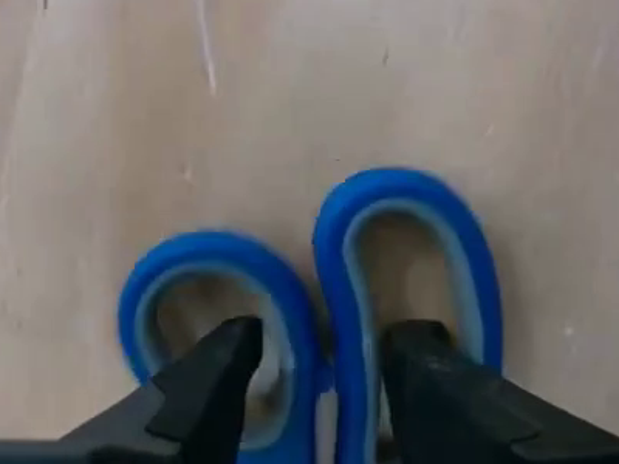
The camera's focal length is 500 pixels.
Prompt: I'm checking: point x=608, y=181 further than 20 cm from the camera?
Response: No

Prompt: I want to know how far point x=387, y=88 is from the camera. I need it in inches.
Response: Roughly 3.5 in

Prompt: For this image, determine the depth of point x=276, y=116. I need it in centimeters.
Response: Roughly 9.1 cm

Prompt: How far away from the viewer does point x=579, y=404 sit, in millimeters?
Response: Roughly 104 mm

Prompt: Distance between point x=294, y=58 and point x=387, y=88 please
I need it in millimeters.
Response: Roughly 17 mm

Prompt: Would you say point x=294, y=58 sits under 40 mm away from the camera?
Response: No

